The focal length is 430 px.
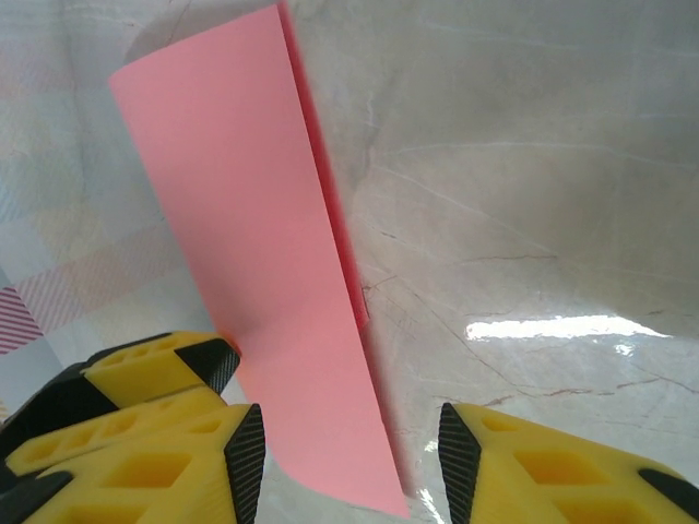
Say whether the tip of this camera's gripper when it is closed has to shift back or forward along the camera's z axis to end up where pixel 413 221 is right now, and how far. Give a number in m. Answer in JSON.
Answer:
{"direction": "forward", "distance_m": 0.029}

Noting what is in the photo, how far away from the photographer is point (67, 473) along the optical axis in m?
0.06

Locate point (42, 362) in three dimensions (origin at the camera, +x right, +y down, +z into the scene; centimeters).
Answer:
(-42.8, 14.1, 60.2)

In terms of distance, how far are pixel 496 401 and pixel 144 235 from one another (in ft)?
0.66

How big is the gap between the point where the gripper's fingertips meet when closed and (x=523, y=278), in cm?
5.6

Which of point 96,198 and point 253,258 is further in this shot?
point 96,198

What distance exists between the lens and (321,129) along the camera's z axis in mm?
128

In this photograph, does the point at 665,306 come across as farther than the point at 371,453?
No

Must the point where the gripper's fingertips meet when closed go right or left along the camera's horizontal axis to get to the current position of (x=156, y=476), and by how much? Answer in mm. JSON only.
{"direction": "left", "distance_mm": 33}

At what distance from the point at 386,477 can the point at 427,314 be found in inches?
3.88

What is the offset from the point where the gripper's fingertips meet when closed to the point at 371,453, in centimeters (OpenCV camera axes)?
(1.1, 4.9, 9.6)

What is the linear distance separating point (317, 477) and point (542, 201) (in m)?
0.20

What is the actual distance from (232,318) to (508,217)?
14.7cm

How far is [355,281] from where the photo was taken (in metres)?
0.15

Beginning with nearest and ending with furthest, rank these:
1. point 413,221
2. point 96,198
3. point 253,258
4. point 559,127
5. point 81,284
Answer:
point 559,127 < point 413,221 < point 253,258 < point 96,198 < point 81,284

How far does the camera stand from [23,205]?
0.37m

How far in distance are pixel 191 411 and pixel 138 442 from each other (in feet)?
0.23

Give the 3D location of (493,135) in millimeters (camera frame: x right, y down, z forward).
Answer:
(34, -29, 98)

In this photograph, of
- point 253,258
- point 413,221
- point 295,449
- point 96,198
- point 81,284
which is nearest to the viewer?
point 413,221

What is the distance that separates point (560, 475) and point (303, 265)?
110 mm

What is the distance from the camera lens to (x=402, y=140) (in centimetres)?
11.3

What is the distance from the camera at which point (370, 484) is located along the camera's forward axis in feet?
0.66

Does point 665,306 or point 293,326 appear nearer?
point 665,306

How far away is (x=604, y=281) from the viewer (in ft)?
0.32

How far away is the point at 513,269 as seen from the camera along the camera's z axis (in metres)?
0.11

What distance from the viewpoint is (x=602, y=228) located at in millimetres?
92

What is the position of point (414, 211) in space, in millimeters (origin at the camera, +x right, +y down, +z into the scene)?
(20, -15, 121)
